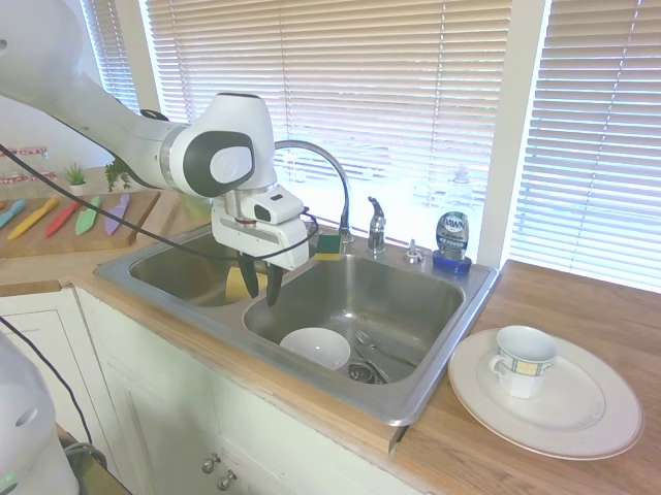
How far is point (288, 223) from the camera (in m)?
0.606
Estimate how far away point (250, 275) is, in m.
0.721
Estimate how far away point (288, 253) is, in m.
0.605
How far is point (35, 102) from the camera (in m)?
0.365
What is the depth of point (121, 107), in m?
0.513
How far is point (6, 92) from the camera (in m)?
0.348
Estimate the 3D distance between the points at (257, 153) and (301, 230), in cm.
13.0
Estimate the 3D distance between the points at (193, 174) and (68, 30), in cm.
19.0
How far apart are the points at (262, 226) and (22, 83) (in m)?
0.331
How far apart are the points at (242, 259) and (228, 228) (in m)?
0.061
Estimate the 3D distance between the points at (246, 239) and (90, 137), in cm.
26.2
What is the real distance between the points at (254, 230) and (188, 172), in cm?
17.4
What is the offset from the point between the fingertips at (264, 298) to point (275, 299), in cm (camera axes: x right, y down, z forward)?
2.2, -0.2, -2.7
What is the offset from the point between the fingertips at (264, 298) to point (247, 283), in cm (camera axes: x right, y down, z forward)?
-3.1, -2.8, -0.3
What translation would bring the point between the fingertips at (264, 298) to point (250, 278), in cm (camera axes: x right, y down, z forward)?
-2.5, -3.6, -0.8
